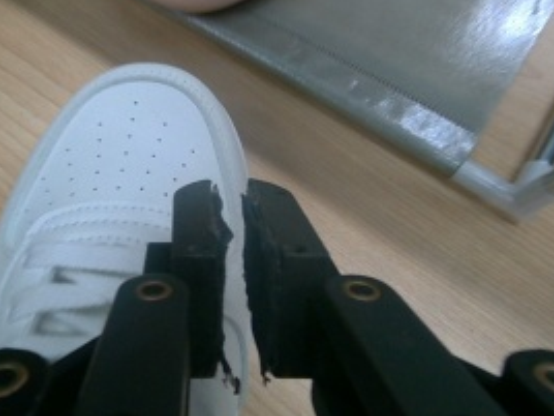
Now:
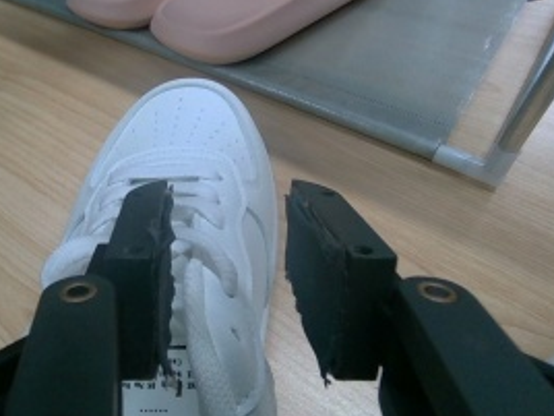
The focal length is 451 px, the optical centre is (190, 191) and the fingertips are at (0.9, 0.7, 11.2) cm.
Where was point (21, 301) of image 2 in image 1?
out of view
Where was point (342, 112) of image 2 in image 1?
[346, 101]
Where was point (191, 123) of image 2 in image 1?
[149, 147]
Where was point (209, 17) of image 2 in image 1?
out of view
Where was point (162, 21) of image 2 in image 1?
out of view
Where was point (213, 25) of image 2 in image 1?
out of view
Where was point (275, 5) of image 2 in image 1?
out of view
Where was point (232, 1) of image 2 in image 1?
out of view
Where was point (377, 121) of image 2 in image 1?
[389, 117]
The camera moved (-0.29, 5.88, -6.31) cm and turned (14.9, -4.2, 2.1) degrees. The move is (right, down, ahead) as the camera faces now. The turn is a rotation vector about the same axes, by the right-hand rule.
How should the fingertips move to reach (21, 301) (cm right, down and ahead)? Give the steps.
Same point in image 1: out of view, so can't triangulate
Estimated depth ≈ 23.7 cm
Right of the camera = (x - centre x) * depth / focal length = (21 - 190) * 23.7 / 451 = -8.9 cm
Down from the camera = (y - centre y) * depth / focal length = (301 - 191) * 23.7 / 451 = 5.8 cm
From the fingertips = (right, down, depth) - fingertips = (-8.9, 5.8, 23.7) - (0.9, 0.7, 11.2) = (-9.8, 5.1, 12.5) cm
Between the fingers? no
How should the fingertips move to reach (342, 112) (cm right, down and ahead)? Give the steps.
Same point in image 1: (346, 101)
Lens distortion: small
Without the rotation = (346, 101) rotated by (-14.9, 4.2, -2.1) degrees = (379, 212)
Shift in y = 212 - 112 = 100 px
Pixels from centre = 212 - 191 = 21 px
Depth = (focal length * move down - pixels from centre * move ahead) / shift = (451 * 5.88 - 21 * (-6.31)) / 100 = (2651.88 - (-132.51)) / 100 = 2784.39 / 100 = 27.8 cm
Right of the camera = (x - centre x) * depth / focal length = (342 - 190) * 27.8 / 451 = 9.4 cm
Down from the camera = (y - centre y) * depth / focal length = (112 - 191) * 27.8 / 451 = -4.9 cm
From the fingertips = (right, down, depth) - fingertips = (9.4, -4.9, 27.8) - (0.9, 0.7, 11.2) = (8.5, -5.6, 16.6) cm
Between the fingers? no
